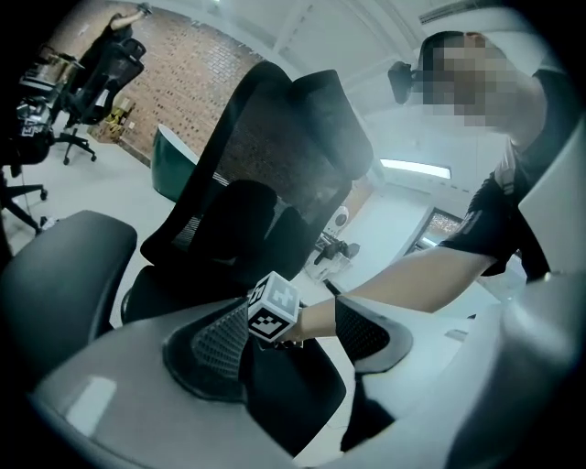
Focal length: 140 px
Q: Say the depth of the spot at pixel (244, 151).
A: 27 centimeters.
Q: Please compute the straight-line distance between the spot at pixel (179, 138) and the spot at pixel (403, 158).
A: 382 centimeters.
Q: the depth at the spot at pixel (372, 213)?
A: 293 centimeters.
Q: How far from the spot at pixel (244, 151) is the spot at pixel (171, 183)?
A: 171 centimeters.
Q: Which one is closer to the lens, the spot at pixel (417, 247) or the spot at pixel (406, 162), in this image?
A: The spot at pixel (406, 162).
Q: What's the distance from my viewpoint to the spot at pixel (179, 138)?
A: 147 centimeters.
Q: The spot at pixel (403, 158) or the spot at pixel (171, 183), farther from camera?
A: The spot at pixel (403, 158).
